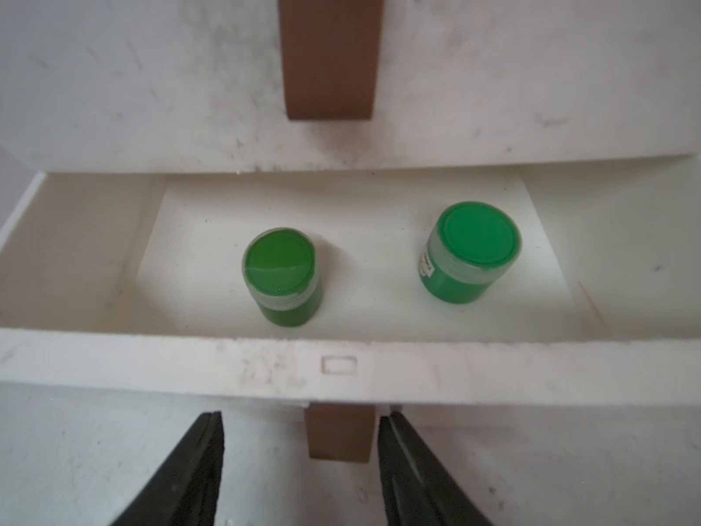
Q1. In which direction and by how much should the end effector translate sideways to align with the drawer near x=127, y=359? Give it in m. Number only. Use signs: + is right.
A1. -0.052

